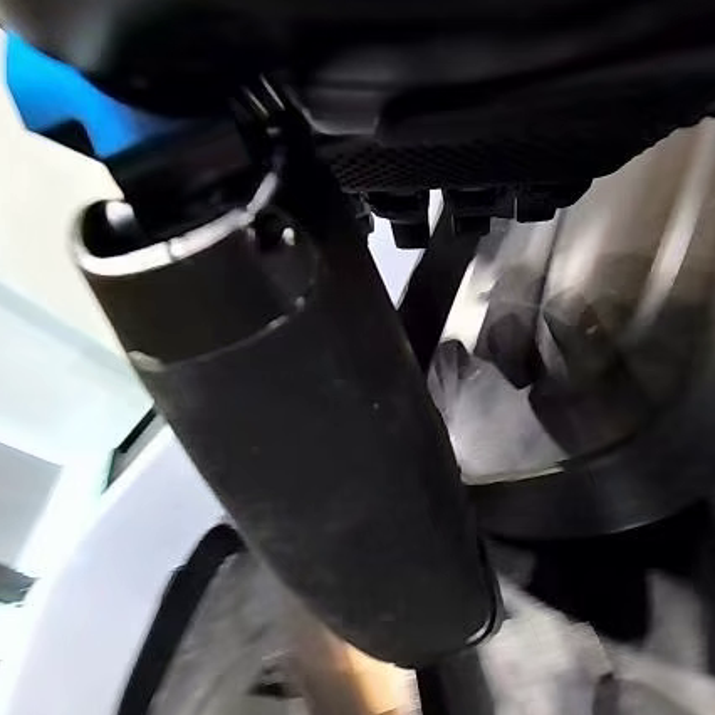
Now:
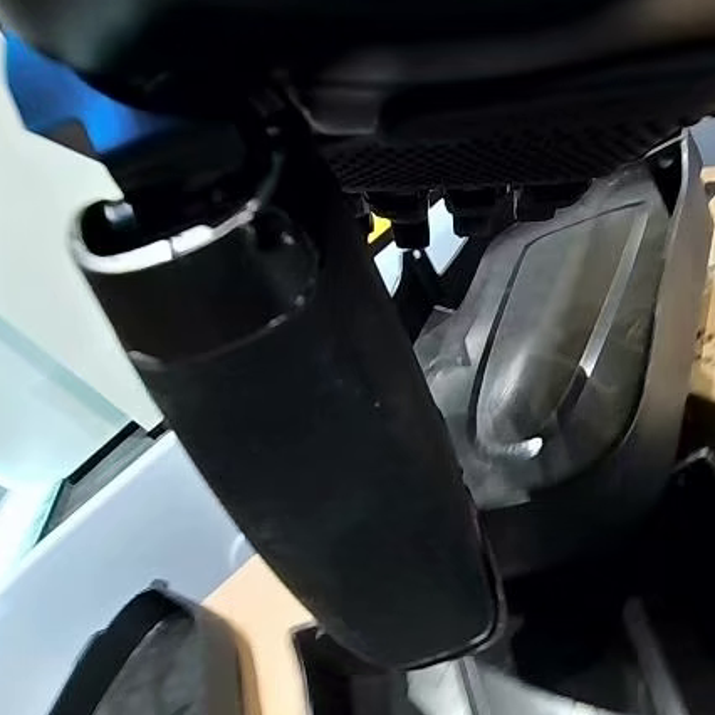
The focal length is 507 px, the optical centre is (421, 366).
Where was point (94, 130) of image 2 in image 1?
on the gripper
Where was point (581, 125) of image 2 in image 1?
on the gripper
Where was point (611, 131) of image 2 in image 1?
on the gripper
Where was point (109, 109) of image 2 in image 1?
on the gripper
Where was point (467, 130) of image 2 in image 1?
on the gripper
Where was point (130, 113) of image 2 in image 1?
on the gripper
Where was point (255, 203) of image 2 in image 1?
on the gripper
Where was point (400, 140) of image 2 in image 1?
on the gripper
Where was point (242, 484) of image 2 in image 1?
on the gripper
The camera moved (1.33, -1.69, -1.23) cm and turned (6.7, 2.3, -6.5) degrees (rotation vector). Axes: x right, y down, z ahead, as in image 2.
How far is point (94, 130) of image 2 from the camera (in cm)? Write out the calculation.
In image 1: it moves with the camera, so can't triangulate
Depth by eye ≈ 5.0 cm
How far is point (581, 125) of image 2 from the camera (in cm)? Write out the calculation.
In image 1: it moves with the camera, so can't triangulate
Depth by eye ≈ 5.6 cm
